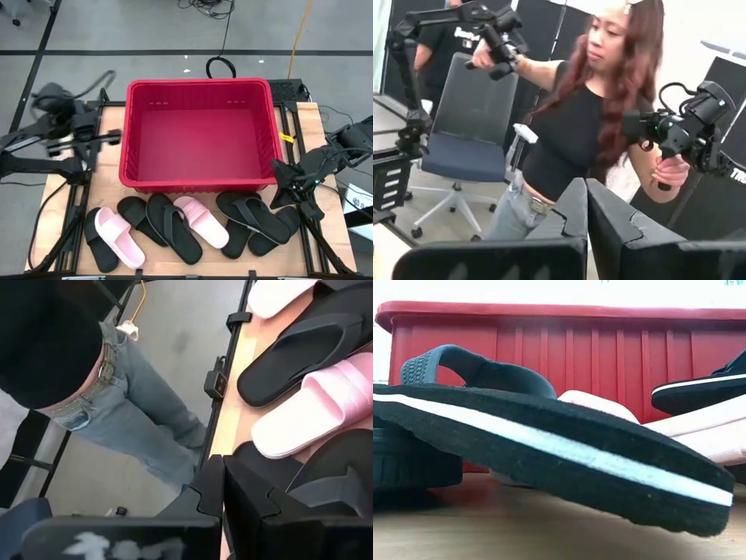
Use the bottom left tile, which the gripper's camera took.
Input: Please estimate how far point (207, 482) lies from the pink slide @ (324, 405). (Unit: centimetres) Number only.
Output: 39.0
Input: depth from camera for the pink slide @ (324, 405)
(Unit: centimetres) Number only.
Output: 39.7
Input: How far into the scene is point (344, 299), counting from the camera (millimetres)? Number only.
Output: 409
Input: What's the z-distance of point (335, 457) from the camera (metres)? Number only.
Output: 0.322
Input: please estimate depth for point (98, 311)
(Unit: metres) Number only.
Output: 2.390
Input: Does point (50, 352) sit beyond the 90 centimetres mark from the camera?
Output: no
